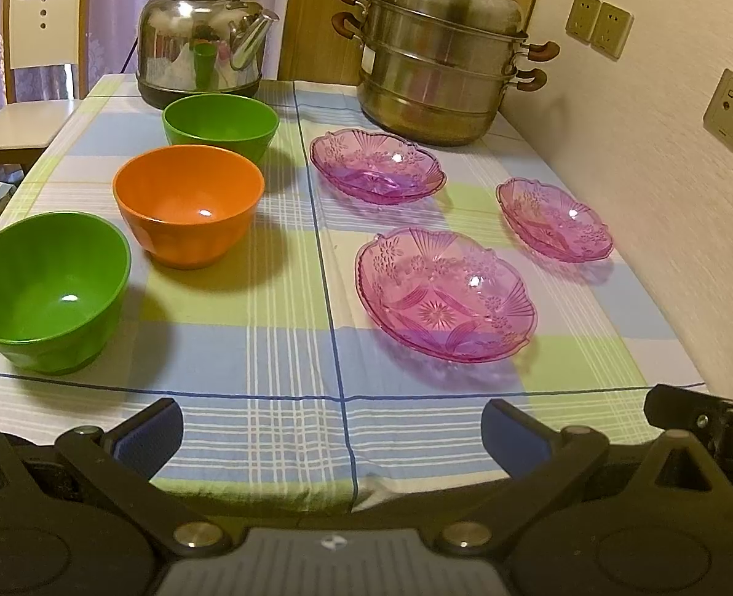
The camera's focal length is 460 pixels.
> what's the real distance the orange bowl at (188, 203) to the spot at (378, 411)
308 millimetres
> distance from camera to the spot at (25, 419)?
283 millimetres
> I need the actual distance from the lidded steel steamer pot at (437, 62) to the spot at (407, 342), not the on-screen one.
484 millimetres
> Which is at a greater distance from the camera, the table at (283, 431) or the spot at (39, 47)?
The spot at (39, 47)
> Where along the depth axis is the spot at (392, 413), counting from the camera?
375 millimetres
